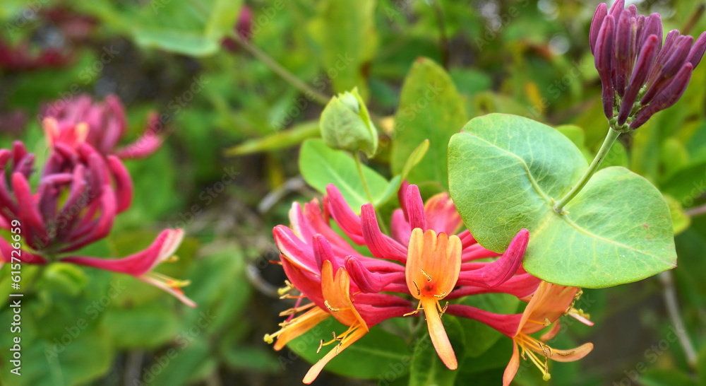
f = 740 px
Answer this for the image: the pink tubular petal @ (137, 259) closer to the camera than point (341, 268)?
No
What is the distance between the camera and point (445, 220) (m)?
~0.185 metres
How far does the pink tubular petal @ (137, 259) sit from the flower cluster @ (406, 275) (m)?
~0.096 metres
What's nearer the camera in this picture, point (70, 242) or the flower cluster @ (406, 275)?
The flower cluster @ (406, 275)
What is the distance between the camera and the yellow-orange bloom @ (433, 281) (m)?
~0.157 metres
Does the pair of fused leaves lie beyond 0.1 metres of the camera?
Yes
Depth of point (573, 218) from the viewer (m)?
~0.162 metres
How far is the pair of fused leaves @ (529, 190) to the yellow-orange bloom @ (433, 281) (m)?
~0.030 metres
